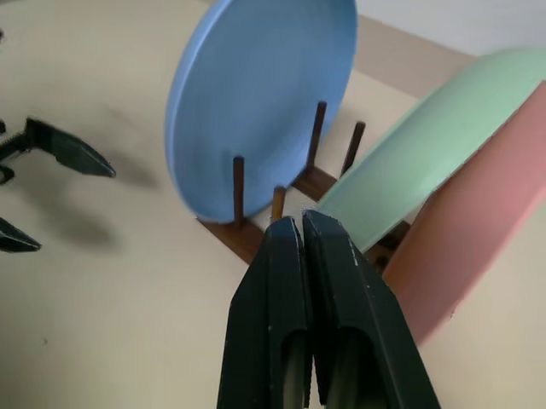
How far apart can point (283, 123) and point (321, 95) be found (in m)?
0.05

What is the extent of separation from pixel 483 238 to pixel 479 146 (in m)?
0.04

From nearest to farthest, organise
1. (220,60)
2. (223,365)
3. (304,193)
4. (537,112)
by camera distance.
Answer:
1. (223,365)
2. (537,112)
3. (220,60)
4. (304,193)

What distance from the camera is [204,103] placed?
0.19 m

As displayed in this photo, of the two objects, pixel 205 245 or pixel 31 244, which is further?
pixel 205 245

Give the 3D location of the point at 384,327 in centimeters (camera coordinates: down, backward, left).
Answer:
(2.2, -5.9, -2.1)

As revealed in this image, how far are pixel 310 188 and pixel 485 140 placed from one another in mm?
210

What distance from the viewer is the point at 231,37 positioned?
18.5 cm

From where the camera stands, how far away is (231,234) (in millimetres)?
283

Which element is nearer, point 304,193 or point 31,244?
point 31,244

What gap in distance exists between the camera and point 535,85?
12.7cm

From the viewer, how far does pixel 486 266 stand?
115mm

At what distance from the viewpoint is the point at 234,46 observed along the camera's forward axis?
0.633ft

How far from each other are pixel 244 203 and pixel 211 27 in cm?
15.5

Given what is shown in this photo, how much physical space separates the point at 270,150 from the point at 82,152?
0.483 feet

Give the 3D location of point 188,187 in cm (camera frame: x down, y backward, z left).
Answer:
(-1.1, -21.5, 5.1)

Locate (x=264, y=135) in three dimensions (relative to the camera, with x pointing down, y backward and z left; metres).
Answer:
(-0.056, -0.274, 0.004)

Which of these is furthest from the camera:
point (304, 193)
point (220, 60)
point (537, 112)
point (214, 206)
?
point (304, 193)

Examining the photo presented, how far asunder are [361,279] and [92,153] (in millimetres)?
242

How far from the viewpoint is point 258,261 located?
7.4 centimetres

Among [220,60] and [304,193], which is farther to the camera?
[304,193]

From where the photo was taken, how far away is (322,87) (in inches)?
11.81

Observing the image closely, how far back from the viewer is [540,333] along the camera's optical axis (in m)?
0.25
